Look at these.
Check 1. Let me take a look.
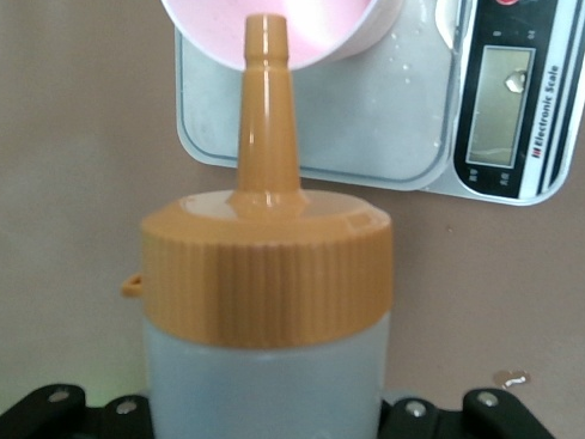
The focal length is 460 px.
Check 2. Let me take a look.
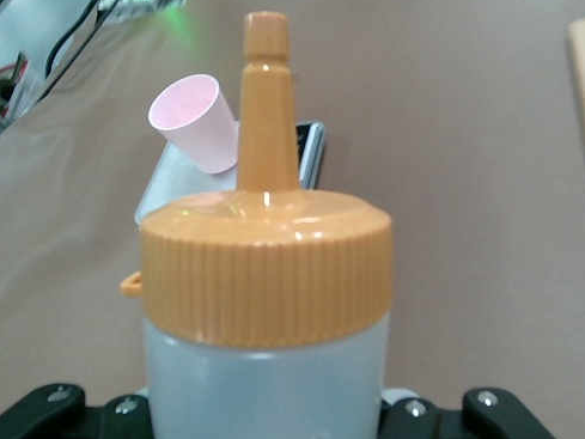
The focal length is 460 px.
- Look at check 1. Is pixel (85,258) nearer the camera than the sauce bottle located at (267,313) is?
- Nope.
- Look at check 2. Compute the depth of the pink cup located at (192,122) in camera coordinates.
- It's about 432 mm away.
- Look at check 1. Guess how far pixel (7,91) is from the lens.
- Pixel (7,91) sits about 348 mm away.
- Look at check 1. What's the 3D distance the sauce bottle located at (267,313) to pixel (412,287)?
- I get 217 mm.
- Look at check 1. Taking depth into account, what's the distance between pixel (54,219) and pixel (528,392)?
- Somewhere around 354 mm.
